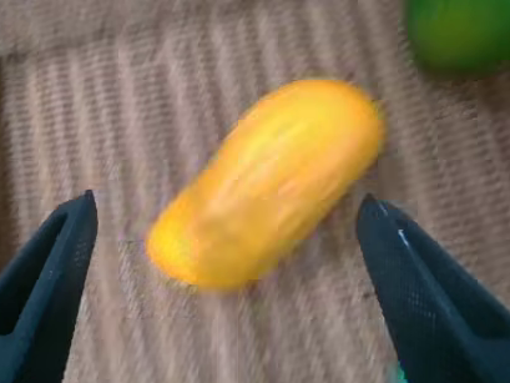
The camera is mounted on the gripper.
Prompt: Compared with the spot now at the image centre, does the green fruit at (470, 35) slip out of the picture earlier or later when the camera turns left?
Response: earlier

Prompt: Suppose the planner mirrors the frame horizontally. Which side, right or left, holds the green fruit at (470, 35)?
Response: left

